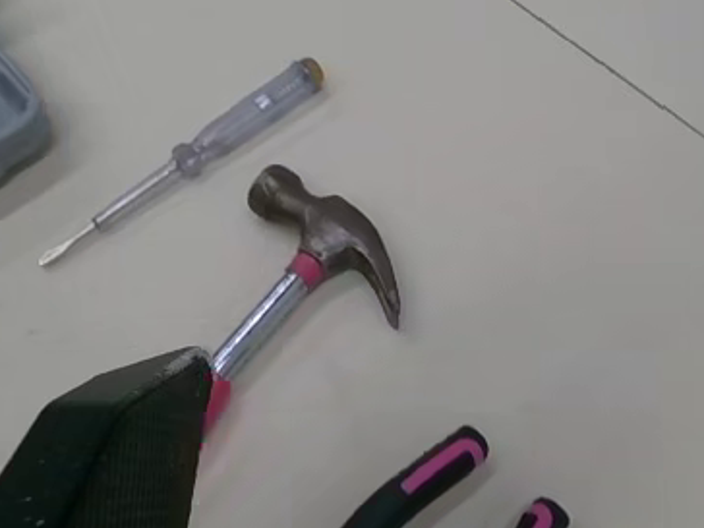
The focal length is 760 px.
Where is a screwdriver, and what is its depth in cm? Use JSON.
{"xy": [267, 105], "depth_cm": 30.2}
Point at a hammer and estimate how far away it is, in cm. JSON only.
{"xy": [341, 240], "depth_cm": 26.3}
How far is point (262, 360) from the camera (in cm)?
25.9
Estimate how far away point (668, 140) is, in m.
0.312
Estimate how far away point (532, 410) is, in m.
0.255
